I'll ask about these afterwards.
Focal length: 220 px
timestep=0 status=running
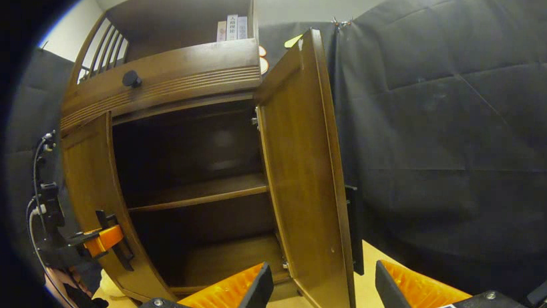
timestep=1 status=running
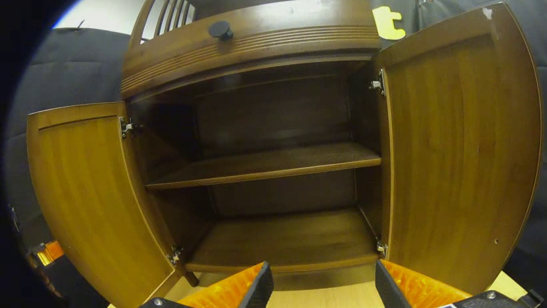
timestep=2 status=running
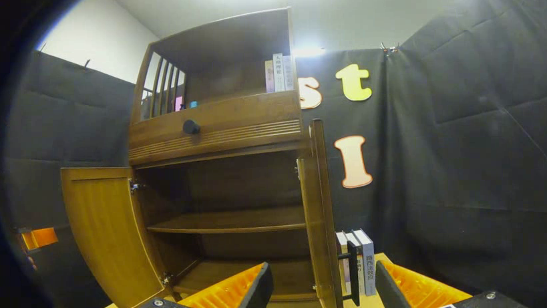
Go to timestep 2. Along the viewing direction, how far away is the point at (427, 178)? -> Around 74.0 cm.
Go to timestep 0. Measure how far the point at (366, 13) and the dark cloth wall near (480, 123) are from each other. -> That's roughly 98.9 cm.
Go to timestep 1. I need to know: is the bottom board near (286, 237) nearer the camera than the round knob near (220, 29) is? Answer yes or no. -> no
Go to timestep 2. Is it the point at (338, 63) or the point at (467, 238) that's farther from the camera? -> The point at (338, 63), I'd say.
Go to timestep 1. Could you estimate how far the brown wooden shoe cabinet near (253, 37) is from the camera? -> It's 32.8 cm away.
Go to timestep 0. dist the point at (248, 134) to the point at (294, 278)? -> 55.5 cm
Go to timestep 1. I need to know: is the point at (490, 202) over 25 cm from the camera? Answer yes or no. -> no
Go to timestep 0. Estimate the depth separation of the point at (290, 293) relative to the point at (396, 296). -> My estimate is 40.2 cm.
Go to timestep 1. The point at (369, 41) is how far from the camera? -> It's roughly 30.7 cm from the lens.
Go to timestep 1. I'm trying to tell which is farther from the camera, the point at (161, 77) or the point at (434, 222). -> The point at (161, 77) sits farther back.
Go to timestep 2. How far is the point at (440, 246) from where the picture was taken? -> 57.0 cm or so.
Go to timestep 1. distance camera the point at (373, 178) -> 45.6 cm, roughly.
